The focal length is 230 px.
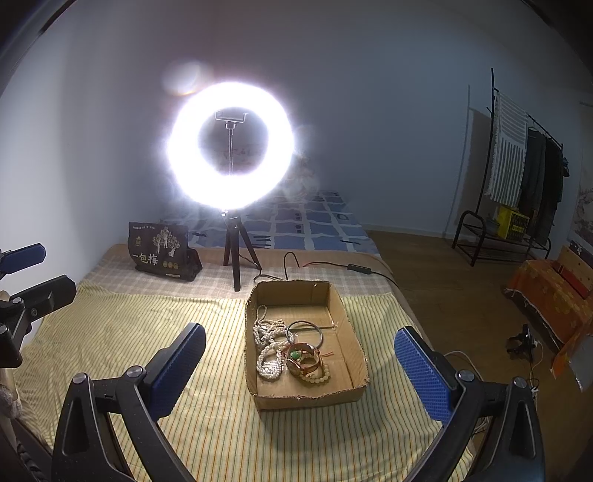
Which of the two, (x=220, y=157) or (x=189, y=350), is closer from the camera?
(x=189, y=350)

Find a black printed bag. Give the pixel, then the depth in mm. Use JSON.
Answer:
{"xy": [161, 250], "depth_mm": 532}

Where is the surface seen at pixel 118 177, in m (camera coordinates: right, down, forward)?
(-0.690, -0.306, 0.629)

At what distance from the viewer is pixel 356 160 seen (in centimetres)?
163.4

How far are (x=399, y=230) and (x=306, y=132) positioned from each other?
3.867ft

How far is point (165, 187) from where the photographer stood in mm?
1000

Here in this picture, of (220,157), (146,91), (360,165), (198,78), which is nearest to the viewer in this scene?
(220,157)

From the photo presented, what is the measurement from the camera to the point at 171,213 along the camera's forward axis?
1.093 meters

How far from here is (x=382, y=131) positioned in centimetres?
150.1

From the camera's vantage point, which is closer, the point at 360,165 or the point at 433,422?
the point at 433,422

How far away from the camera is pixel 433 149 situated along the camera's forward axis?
5.051 ft

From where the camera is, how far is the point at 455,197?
1734 mm

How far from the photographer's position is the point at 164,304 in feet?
1.515

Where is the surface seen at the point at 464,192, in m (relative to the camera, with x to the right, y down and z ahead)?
(1.588, -0.620, 1.700)

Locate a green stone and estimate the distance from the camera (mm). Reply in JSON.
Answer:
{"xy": [294, 355], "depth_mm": 371}

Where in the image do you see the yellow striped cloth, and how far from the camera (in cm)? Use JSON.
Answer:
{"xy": [148, 333], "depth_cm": 38.1}

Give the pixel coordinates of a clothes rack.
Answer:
(489,148)

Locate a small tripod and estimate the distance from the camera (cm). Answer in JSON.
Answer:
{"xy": [234, 241], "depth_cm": 53.9}

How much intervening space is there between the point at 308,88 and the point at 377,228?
4.297 feet

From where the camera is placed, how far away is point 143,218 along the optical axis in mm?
850

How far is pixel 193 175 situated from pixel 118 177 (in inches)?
19.76

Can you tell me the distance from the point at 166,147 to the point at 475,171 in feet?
8.134

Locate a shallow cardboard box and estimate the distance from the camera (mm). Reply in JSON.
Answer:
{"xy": [344, 315], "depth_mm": 401}
